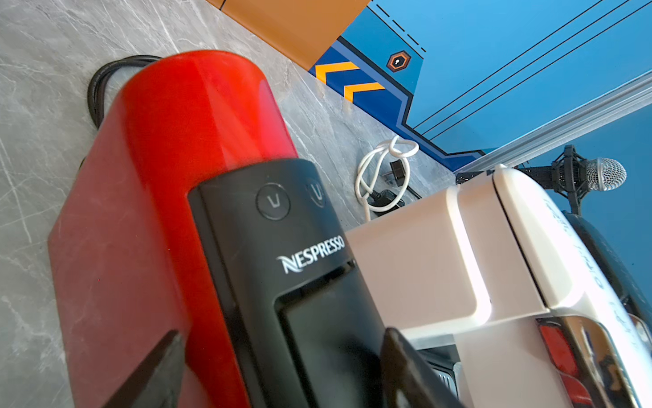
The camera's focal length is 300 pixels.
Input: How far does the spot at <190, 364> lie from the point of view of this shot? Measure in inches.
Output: around 3.4 inches
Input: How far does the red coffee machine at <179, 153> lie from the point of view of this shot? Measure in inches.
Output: around 3.7 inches
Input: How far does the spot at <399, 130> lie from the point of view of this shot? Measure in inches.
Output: around 31.4 inches
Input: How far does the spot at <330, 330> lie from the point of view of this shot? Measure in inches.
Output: around 3.5 inches
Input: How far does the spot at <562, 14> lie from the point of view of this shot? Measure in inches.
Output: around 22.6 inches
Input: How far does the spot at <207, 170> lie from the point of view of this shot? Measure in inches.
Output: around 3.6 inches
